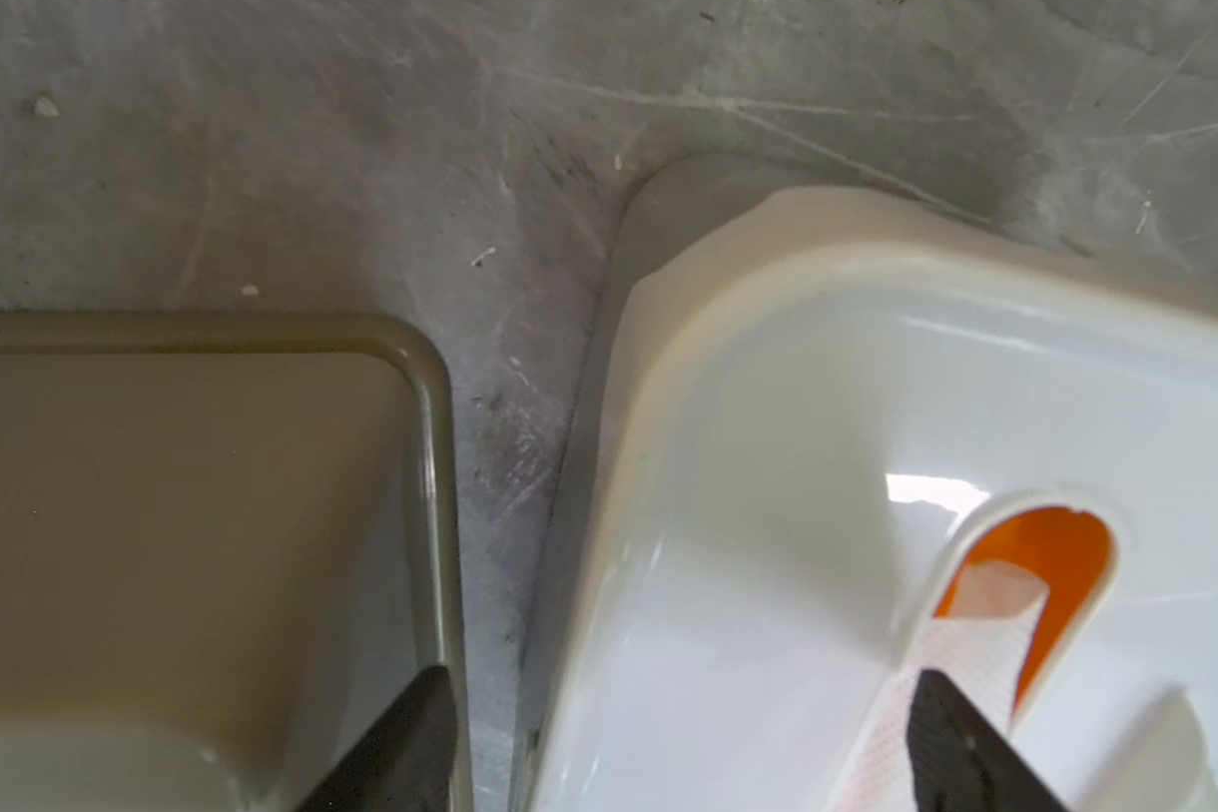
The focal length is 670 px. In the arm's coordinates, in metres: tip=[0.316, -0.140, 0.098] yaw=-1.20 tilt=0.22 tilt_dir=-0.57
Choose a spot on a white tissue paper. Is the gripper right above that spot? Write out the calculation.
White tissue paper: pixel (878, 752)
Where the gripper would land: (664, 674)
Offset right in the picture ≈ 0.038 m
Offset up in the picture ≈ -0.027 m
Picture right, in the arm's axes = (cos(yaw), sin(yaw)) = (cos(-1.20), sin(-1.20)) = (0.362, -0.932)
Picture up, in the arm's axes = (-sin(yaw), cos(yaw)) = (0.932, 0.362)
Move = offset right * picture right + offset up * picture up = 0.038 * (0.362, -0.932) + (-0.027) * (0.932, 0.362) = (-0.011, -0.045) m
Goal = tip + move = (0.316, -0.140) + (-0.011, -0.045) = (0.305, -0.185) m
Distance to move = sqrt((-0.011)^2 + (-0.045)^2) = 0.046 m
Lined up (within 0.02 m)? 0.046 >= 0.02, so no
